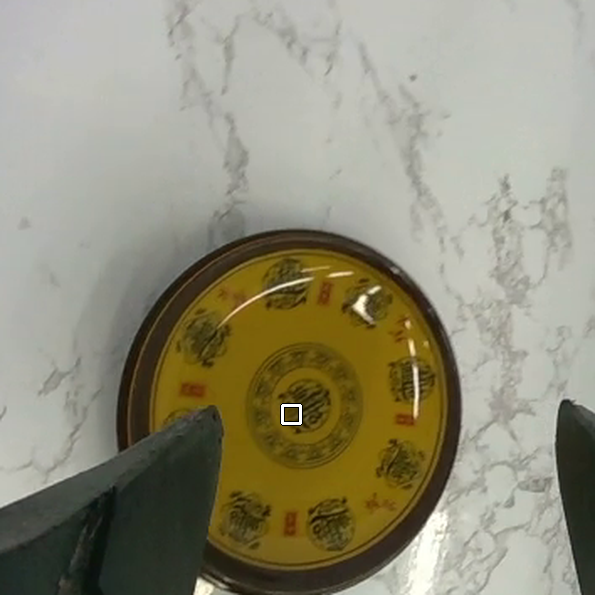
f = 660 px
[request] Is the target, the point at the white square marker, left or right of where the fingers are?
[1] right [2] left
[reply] 2
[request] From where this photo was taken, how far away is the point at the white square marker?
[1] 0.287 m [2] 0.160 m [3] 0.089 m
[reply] 1
